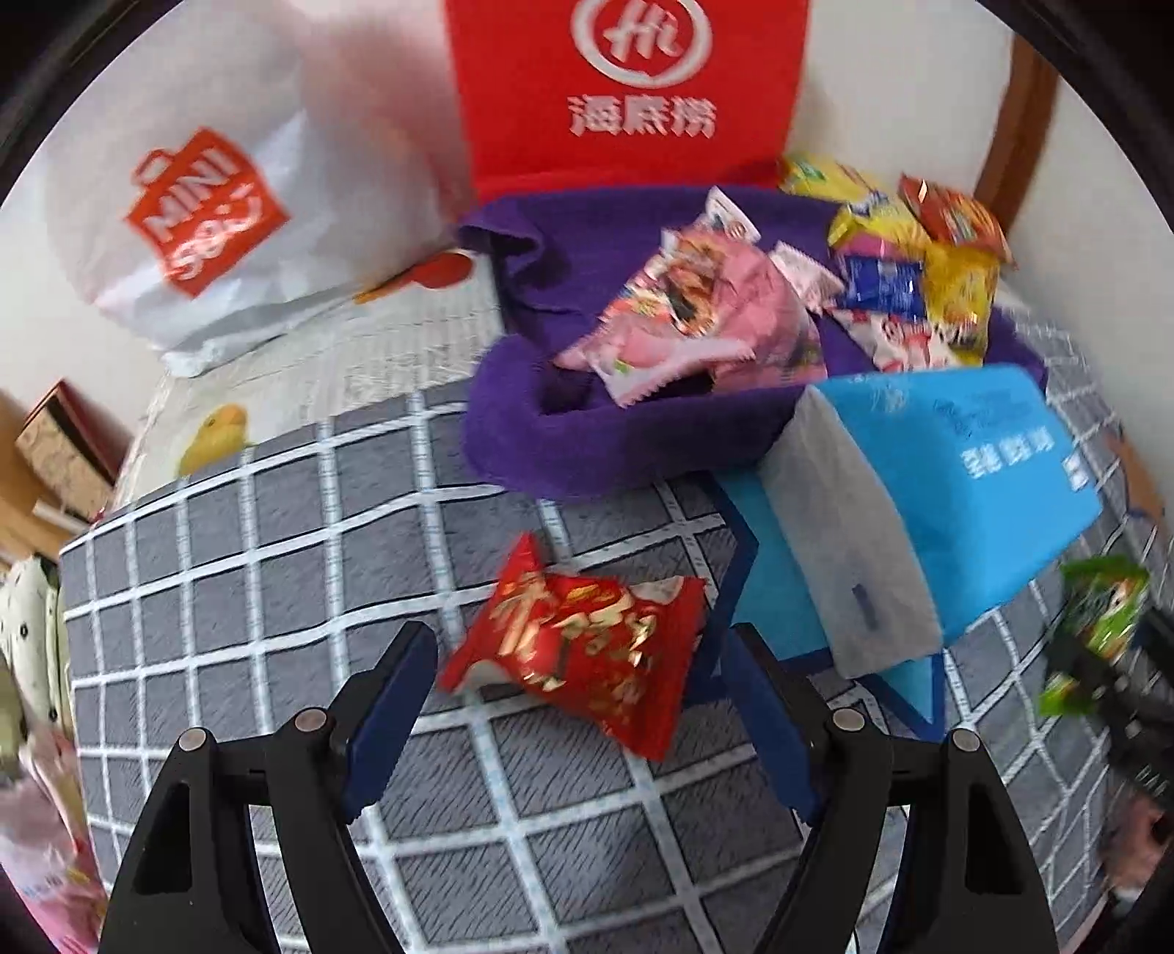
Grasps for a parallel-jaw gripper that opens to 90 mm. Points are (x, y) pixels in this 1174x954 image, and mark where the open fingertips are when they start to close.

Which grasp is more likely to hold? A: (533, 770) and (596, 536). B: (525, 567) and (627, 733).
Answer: A

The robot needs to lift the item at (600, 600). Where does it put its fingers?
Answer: [[538, 742], [604, 558]]

